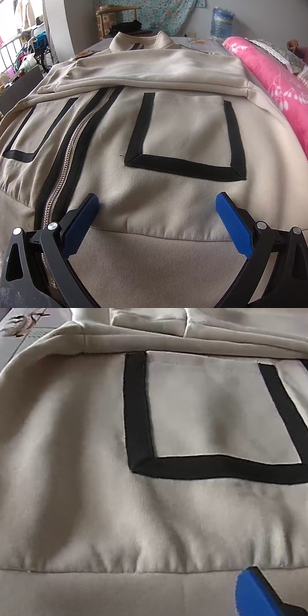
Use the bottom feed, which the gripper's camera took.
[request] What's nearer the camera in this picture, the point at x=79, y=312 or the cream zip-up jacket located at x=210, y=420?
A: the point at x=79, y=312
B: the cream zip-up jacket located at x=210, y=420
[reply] B
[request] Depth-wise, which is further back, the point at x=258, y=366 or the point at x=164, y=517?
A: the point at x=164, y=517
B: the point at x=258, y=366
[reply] B
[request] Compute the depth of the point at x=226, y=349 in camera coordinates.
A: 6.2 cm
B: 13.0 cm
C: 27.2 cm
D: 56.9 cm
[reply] C
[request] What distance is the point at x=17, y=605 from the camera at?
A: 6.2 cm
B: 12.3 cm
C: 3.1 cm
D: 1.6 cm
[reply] B
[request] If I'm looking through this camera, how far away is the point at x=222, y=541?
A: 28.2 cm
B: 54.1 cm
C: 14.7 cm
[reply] C
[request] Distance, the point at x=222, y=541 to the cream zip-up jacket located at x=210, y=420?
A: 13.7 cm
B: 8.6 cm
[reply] B
